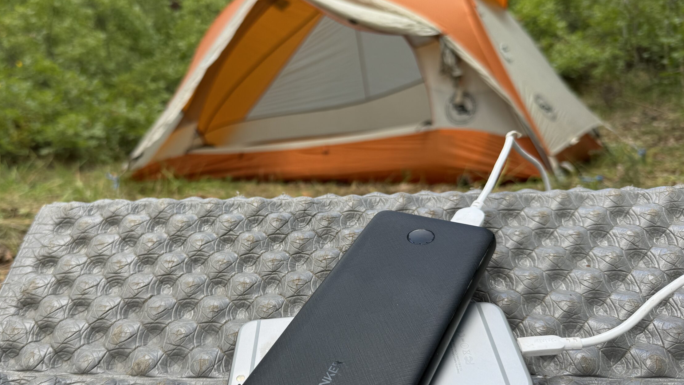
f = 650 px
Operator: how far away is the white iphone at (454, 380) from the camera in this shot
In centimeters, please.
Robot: 29.1 centimeters from the camera.
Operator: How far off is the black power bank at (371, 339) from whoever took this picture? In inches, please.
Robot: 11.6 inches from the camera.
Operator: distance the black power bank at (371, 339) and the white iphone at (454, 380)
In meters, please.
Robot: Roughly 0.041 meters.
